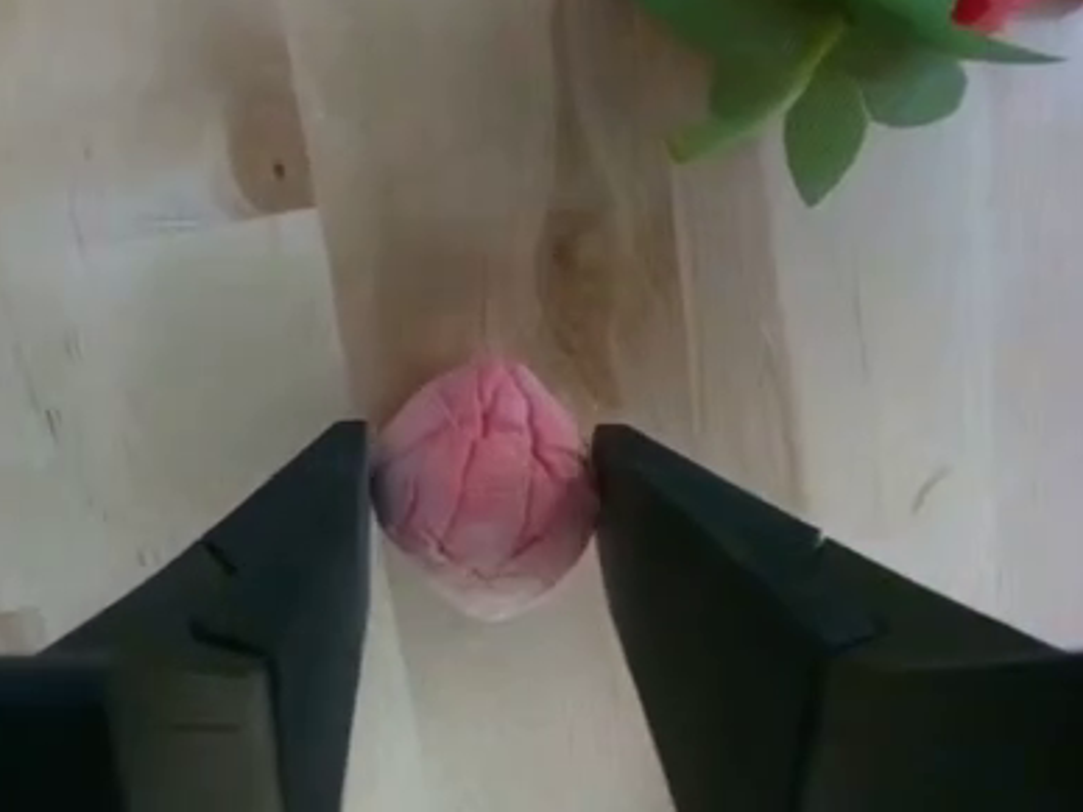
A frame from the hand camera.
Would the small pink fruit make it through a 0.6 inches-wide passage?
Answer: No
Looking at this photo, what's the depth of the small pink fruit? (Unit: inches)
Answer: Around 3.9 inches
